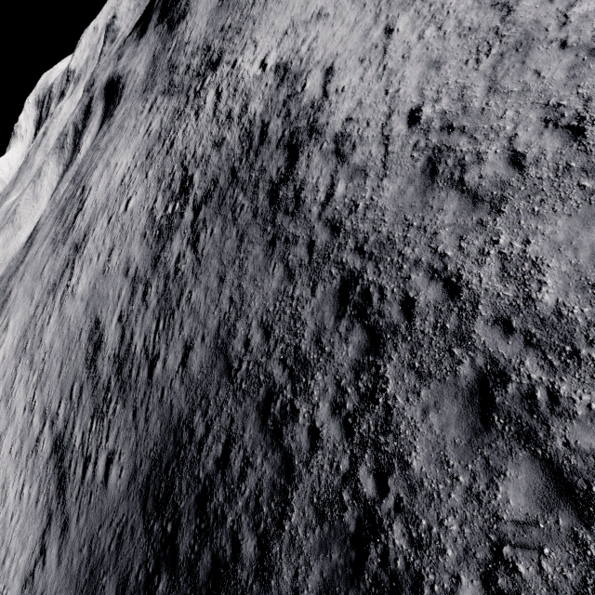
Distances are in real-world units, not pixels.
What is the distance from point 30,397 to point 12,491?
6817mm

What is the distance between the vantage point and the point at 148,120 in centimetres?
3275

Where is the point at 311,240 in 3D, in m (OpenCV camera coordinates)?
(0.49, -1.96, 10.18)

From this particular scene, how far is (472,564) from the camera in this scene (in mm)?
5066

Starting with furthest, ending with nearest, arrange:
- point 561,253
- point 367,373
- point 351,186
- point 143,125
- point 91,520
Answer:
point 143,125, point 91,520, point 351,186, point 367,373, point 561,253

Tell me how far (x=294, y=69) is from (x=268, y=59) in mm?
4194

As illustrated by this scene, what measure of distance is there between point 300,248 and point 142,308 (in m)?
11.6

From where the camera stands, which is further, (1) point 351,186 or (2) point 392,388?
(1) point 351,186

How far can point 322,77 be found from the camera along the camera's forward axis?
537 inches

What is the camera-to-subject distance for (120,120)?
4525 centimetres

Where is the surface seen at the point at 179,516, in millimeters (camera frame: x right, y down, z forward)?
(-4145, 7716, 10484)

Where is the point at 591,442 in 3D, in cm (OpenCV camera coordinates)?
(459, 226, 464)

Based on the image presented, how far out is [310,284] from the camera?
9578 millimetres

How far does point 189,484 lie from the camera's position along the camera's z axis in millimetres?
10578

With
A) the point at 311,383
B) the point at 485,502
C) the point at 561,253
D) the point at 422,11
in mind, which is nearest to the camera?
the point at 485,502

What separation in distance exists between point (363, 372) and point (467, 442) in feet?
8.41

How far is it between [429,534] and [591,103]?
941 centimetres

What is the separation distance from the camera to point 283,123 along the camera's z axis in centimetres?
1420

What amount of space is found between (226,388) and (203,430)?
6.14 feet

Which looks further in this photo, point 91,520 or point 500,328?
point 91,520

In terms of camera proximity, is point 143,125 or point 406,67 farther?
point 143,125

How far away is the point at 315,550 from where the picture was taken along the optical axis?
22.6ft

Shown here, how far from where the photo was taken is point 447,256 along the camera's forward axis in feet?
23.1
